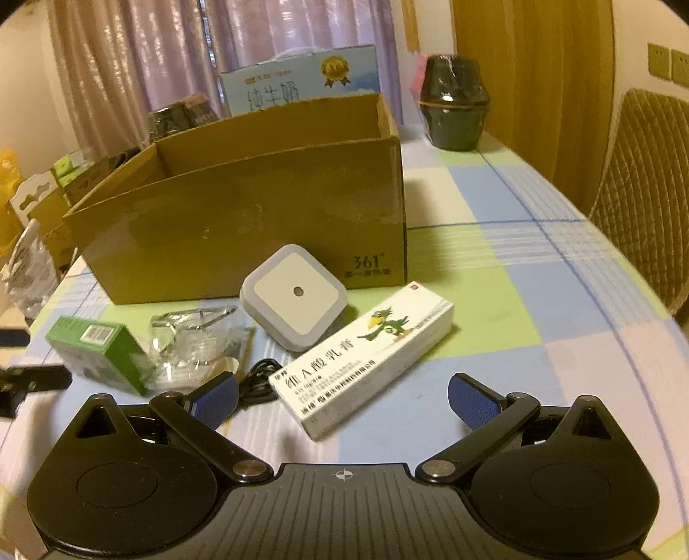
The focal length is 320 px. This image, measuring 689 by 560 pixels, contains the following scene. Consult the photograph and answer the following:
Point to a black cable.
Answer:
(258,383)

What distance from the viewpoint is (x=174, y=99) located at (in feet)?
4.002

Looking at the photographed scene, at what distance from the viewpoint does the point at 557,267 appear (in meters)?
0.261

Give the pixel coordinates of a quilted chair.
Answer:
(641, 194)

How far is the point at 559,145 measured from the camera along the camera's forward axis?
2.162 feet

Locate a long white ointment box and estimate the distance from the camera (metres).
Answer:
[366,357], 0.188 metres

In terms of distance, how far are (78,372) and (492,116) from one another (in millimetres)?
900

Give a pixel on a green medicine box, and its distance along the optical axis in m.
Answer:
[100,349], 0.181 m

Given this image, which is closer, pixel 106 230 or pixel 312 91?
pixel 106 230

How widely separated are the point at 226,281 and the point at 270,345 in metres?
0.079

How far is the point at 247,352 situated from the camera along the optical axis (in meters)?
0.239

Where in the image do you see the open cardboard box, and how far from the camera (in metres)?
(241, 224), 0.233 metres

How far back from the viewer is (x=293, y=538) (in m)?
0.039

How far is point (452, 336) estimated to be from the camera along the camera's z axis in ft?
0.735

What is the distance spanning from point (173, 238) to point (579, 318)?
1.139 ft

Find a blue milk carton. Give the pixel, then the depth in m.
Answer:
[301, 82], 0.460 m

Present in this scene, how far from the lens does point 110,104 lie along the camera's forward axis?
3.889 feet

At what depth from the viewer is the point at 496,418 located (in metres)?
0.075

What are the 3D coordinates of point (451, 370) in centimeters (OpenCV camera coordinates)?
(7.2, 4.9, 20.3)

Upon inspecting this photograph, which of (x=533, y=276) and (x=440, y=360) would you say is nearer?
(x=440, y=360)

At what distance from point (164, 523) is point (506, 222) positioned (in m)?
0.382

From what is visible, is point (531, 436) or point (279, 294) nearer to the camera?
point (531, 436)

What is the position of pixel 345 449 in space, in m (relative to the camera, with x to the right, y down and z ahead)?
(0.001, 0.089, 0.173)
